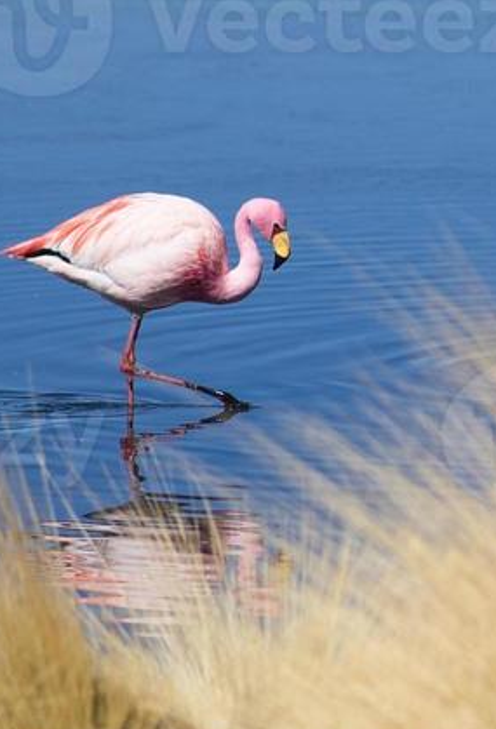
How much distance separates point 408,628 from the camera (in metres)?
9.43

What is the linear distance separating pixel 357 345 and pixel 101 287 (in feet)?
11.3

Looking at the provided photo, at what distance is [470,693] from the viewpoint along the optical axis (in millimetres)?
8822

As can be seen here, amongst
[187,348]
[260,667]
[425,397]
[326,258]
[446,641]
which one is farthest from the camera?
[326,258]

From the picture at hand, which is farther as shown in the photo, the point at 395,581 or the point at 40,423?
the point at 40,423

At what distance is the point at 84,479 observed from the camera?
2006 centimetres

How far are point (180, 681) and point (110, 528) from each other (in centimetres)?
694

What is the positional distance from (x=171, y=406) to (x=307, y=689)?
1427cm

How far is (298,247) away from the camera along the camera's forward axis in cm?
3396

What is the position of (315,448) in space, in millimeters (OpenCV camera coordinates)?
(235, 289, 18872)

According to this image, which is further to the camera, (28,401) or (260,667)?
(28,401)

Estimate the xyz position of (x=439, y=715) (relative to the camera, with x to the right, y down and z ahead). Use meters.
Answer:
(0.31, 0.58, 8.94)

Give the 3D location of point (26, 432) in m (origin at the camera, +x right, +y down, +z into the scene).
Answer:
(-0.90, 0.28, 22.23)

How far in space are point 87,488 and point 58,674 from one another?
340 inches

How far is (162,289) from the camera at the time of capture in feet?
76.7

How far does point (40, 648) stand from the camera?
11.0m

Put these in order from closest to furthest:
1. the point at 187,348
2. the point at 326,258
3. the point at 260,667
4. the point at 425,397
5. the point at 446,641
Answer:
the point at 446,641 → the point at 260,667 → the point at 425,397 → the point at 187,348 → the point at 326,258

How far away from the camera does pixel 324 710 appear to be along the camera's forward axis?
9.42 meters

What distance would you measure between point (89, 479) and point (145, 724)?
9.20 m

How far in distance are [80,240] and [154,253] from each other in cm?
42

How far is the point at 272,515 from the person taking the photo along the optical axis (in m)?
17.9

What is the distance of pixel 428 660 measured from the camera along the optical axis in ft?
29.9

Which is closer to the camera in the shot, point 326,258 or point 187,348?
point 187,348
